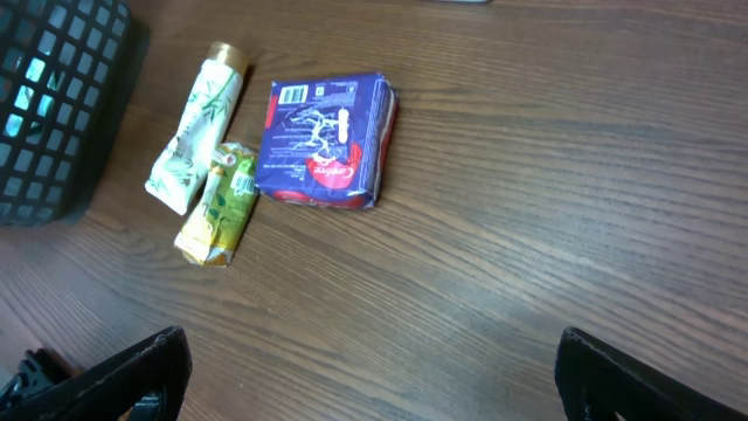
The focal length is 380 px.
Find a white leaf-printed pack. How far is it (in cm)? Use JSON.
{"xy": [175, 181], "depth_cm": 43.5}
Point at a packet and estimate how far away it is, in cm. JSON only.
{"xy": [208, 237], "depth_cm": 40.4}
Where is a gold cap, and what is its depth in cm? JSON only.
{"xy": [224, 53], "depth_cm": 45.0}
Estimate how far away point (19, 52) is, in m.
0.448
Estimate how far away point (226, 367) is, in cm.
40.7
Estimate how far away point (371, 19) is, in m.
0.432
